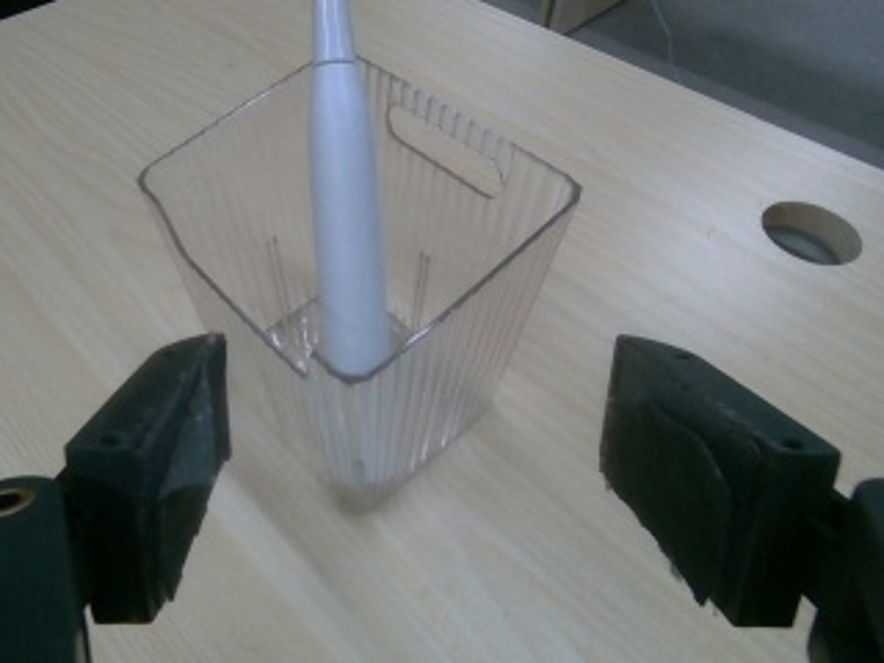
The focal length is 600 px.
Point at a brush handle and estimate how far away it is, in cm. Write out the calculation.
Location: (349, 208)
Opposite edges: (313, 189), (376, 185)
Apparent size = sqrt((376 - 313)^2 + (189 - 185)^2) = 63 px
Physical size: about 2.2 cm
Depth = focal length * physical size / apparent size = 600 * 2.2 / 63 = 21.0 cm
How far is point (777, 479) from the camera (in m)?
0.065
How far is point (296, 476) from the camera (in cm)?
24.2
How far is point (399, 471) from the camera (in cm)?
22.3
